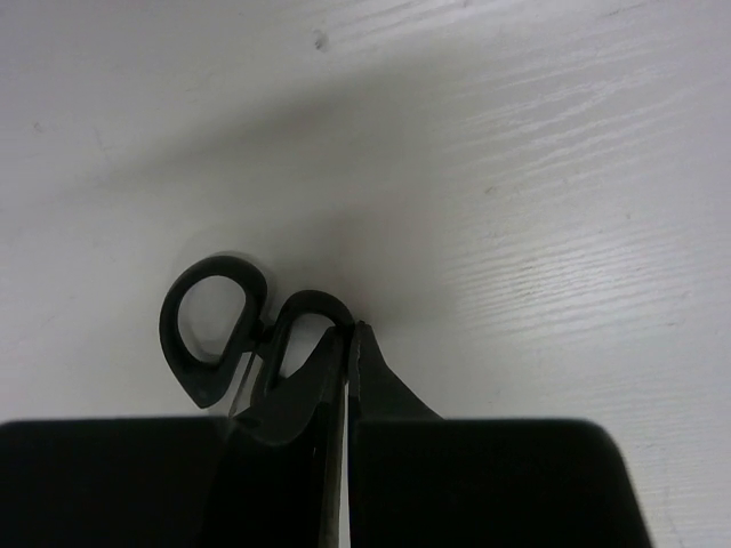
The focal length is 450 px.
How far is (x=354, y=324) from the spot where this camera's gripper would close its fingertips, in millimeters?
4

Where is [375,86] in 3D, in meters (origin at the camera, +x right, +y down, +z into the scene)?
(0.002, -0.052, 0.123)

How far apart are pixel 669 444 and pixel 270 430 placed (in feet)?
0.544

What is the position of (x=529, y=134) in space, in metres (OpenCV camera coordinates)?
(0.045, -0.040, 0.124)

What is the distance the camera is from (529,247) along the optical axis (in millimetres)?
138

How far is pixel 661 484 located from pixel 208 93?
0.215 m

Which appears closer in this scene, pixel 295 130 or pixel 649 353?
pixel 295 130

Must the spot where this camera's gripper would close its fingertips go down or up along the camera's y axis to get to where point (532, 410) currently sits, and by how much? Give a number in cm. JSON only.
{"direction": "down", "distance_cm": 3.0}

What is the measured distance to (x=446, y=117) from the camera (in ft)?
0.408

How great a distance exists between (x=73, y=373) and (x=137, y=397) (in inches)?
1.06

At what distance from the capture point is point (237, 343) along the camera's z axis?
15.3 centimetres

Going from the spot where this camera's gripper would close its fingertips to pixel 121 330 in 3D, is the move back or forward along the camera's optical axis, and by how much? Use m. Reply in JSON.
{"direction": "forward", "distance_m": 0.018}

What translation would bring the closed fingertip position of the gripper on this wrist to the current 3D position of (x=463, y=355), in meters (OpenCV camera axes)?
(0.039, 0.008, 0.009)

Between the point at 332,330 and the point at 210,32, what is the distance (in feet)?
0.293

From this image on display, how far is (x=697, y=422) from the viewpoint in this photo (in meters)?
0.161

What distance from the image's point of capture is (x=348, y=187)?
13.6cm

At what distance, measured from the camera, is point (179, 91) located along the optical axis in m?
0.128

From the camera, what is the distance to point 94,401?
0.185 metres

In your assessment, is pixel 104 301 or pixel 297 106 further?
pixel 104 301

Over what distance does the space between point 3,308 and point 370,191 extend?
0.147 m

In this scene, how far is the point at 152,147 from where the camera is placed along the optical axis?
0.446 feet

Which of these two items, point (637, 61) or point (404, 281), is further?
point (404, 281)

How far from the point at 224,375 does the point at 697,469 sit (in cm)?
18.1

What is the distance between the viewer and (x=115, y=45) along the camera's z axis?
124 millimetres

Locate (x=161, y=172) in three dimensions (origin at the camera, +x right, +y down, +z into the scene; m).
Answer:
(-0.064, -0.032, 0.139)
